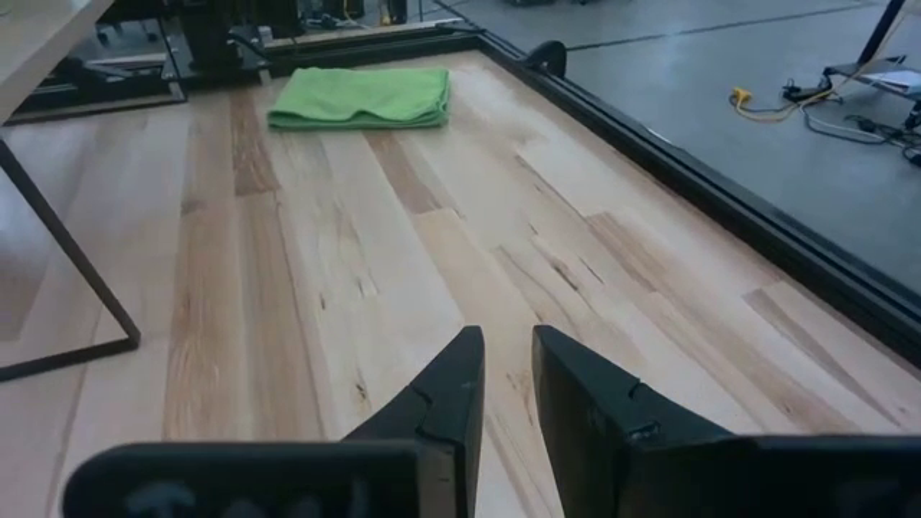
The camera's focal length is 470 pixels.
> What's the range from the camera to the dark shelf leg at (97,351) (centimetres)?
about 27.8 cm
> How far must the end effector travel sideways and vertically to aim directly at the dark shelf leg at (97,351) (centimetres)?
left: 23.0 cm, down: 9.3 cm
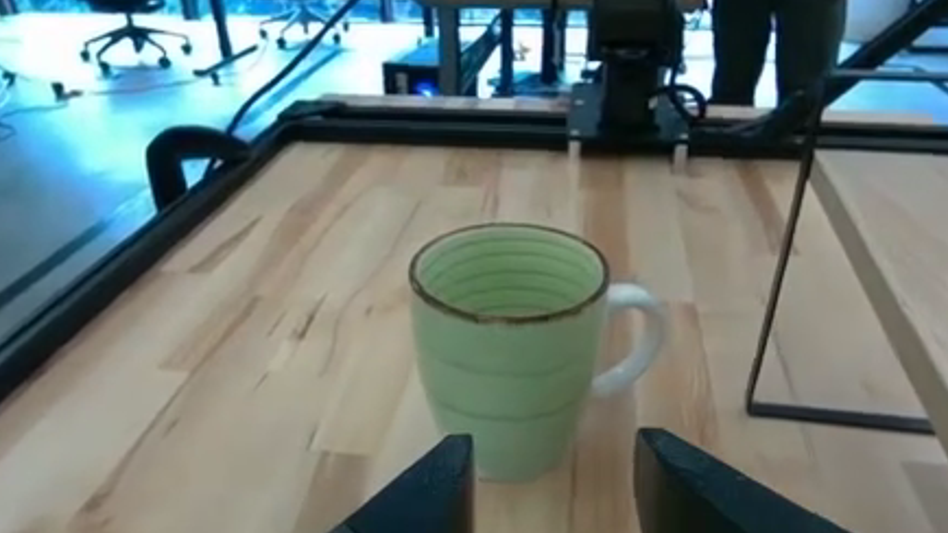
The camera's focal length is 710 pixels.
> What's the range from the camera to the green mug at (514,298) (centimetres)?
about 34.4 cm
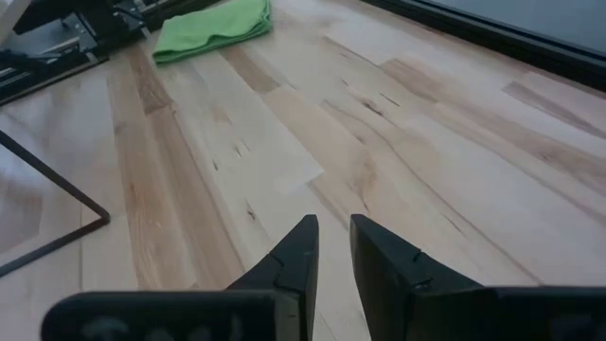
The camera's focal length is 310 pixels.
> What's the range from the camera to the black frame rail at (15,148) (centimetres)?
about 21.9 cm
